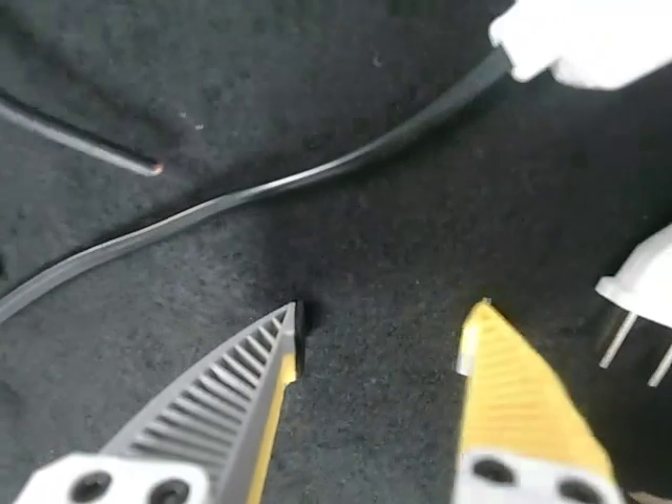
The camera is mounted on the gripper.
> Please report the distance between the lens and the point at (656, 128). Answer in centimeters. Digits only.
10.2
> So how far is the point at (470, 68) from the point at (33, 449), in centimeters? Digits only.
16.3
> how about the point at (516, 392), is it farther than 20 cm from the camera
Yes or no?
no
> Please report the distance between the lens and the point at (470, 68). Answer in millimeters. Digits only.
100
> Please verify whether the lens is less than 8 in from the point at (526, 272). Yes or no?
yes
